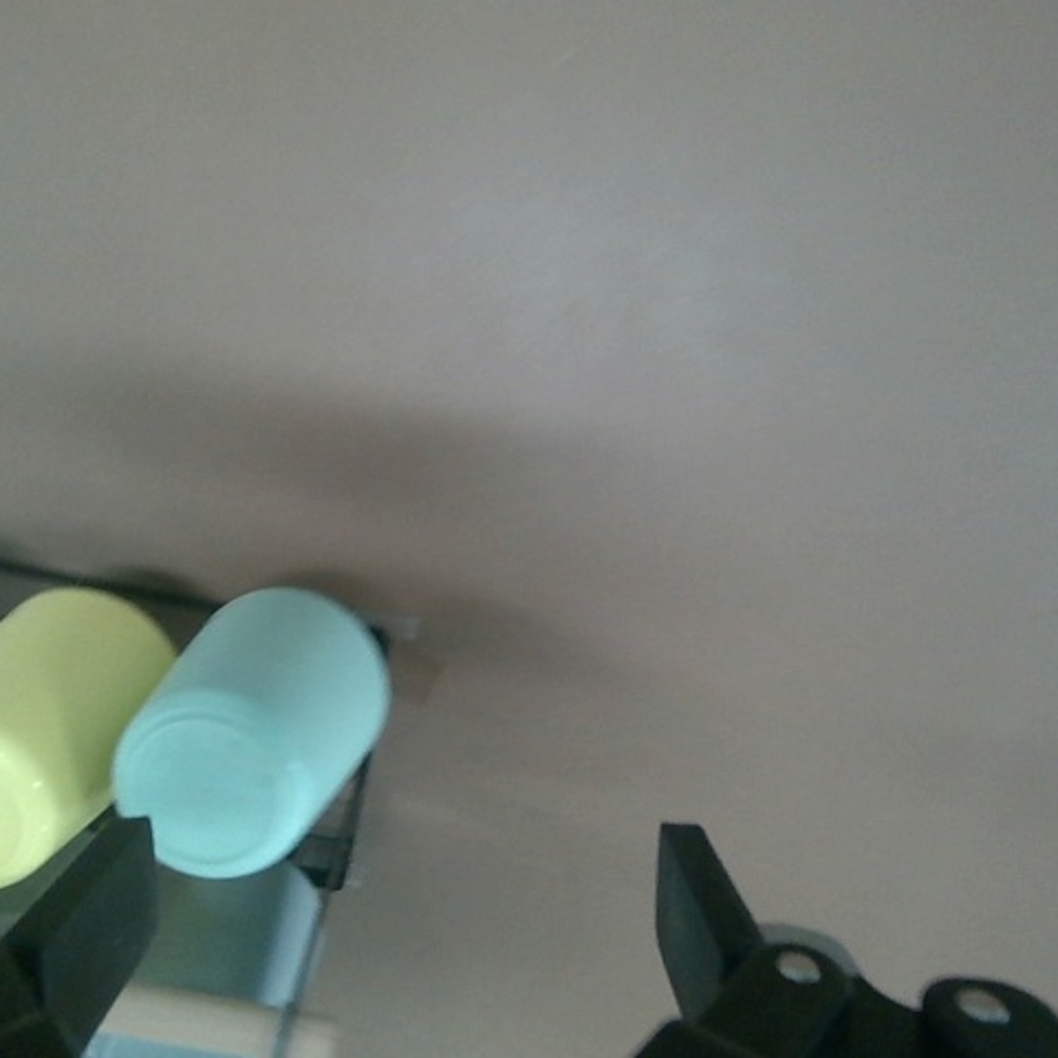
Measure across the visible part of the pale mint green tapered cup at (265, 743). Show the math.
True span ≈ 6.3 cm
Endpoints: (170, 670), (334, 796)
Span in pixels = √((334 - 170)² + (796 - 670)²) = 207 px
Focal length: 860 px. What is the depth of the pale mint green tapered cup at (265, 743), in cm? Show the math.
Distance = focal length × true span / span in pixels = 860 × 6.3 / 207 = 26.2 cm
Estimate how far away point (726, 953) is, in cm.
11.4
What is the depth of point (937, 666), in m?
0.401
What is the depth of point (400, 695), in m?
0.403
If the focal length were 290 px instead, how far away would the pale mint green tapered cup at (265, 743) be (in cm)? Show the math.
Distance = focal length × true span / span in pixels = 290 × 6.3 / 207 = 8.8 cm
